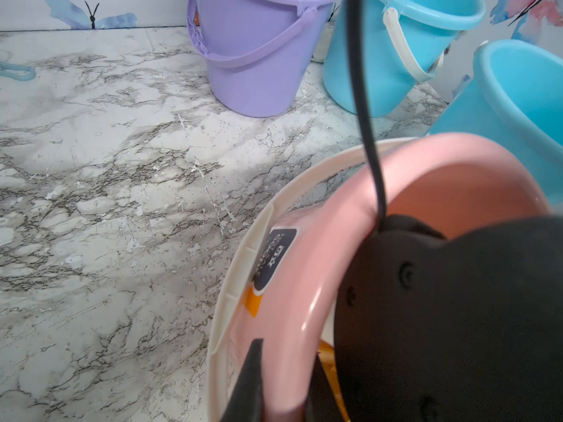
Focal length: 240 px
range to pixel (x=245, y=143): 15.0 in
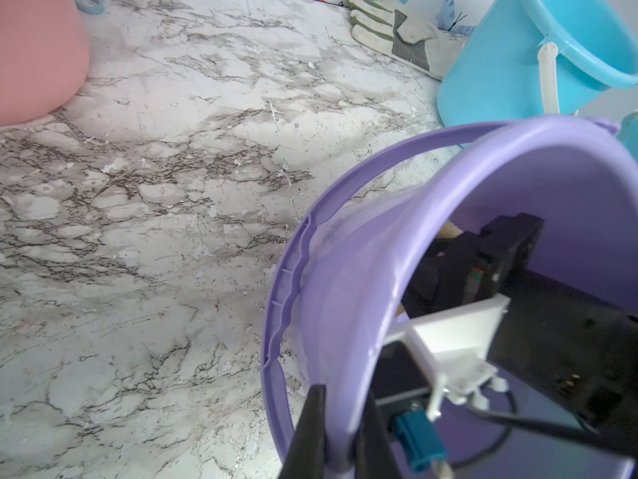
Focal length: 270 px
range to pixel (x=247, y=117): 13.2 in
